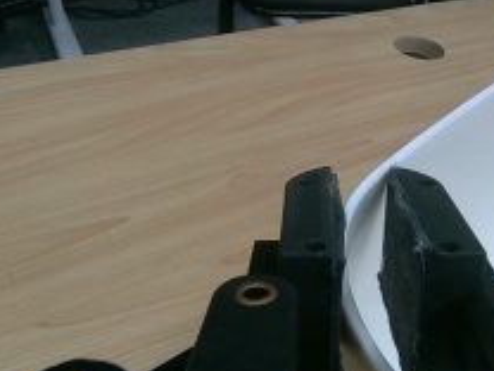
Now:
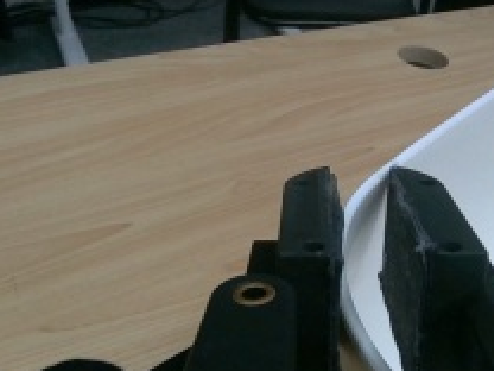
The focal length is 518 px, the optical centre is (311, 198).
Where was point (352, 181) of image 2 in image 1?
[349, 175]
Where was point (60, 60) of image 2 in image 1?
[54, 52]
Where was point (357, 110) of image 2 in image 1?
[353, 102]
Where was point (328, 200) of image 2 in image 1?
[330, 200]
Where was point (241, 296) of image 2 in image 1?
[243, 296]
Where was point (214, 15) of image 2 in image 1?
[209, 6]
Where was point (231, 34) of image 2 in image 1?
[226, 25]
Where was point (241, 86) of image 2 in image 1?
[236, 79]
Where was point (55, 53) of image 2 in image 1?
[49, 45]
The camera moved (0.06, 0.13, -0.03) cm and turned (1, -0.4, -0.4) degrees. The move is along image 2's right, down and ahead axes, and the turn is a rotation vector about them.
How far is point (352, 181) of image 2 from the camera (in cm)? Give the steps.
Same point in image 1: (349, 175)
Lens distortion: small
Corrected for the turn = (349, 175) rotated by (-1, 0.4, 0.4) degrees = (353, 184)
Shift in y = 184 − 181 = 3 px, too small to triangulate
Depth ≈ 34.1 cm
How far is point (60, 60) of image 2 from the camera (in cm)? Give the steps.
Same point in image 1: (54, 52)
Lens distortion: small
Corrected for the turn = (54, 52) rotated by (-1, 0.4, 0.4) degrees = (61, 60)
Shift in x = 61 − 60 = 1 px, too small to triangulate
Depth ≈ 161.1 cm
